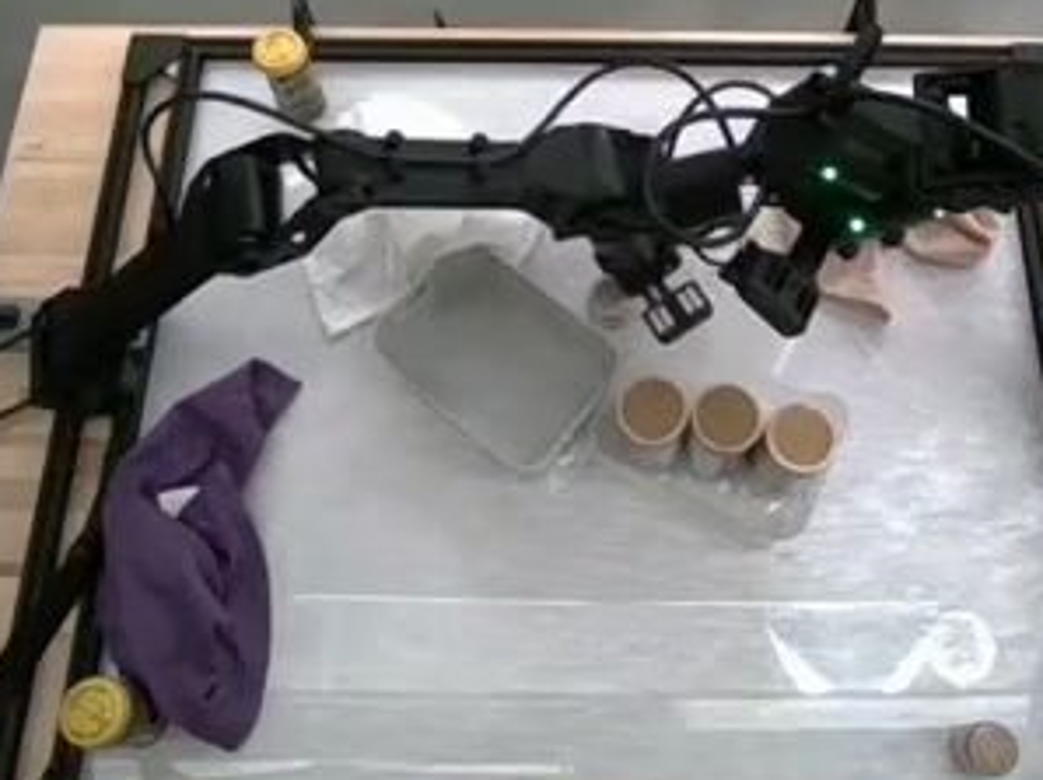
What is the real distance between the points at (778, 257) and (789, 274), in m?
0.01
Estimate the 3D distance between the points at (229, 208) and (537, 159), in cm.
21.6
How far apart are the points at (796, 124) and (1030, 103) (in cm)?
12.6
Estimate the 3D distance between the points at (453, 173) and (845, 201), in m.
0.27
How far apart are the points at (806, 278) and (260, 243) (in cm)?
36.4
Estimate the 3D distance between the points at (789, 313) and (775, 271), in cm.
2.8
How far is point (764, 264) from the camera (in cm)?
71.4
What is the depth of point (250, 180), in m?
0.77
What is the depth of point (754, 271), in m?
0.71
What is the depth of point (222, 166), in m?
0.78
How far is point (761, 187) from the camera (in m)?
0.70
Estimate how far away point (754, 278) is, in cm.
70.9
